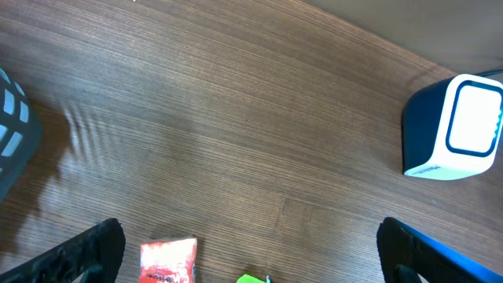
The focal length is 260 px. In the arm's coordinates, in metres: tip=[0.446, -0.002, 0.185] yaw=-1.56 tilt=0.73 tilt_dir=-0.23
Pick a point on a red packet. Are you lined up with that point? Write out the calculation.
Red packet: pixel (168, 255)
Spot straight below the gripper: (211, 215)
Gap right in the image: about -0.040 m
Gap up in the image: about -0.037 m
Image right, in the arm's axes = (cos(yaw), sin(yaw)) = (cos(-1.56), sin(-1.56)) = (0.011, -1.000)
Image up, in the arm's axes = (-sin(yaw), cos(yaw)) = (1.000, 0.011)
Move = gap right * image right + gap up * image up = -0.040 * (0.011, -1.000) + (-0.037) * (1.000, 0.011) = (-0.037, 0.040) m
Target = tip + move = (0.446, -0.002) + (-0.037, 0.040) = (0.409, 0.038) m
Length of the move = sqrt((-0.037)^2 + 0.040^2) = 0.054 m
Lined up (within 0.02 m)? 0.054 >= 0.02, so no
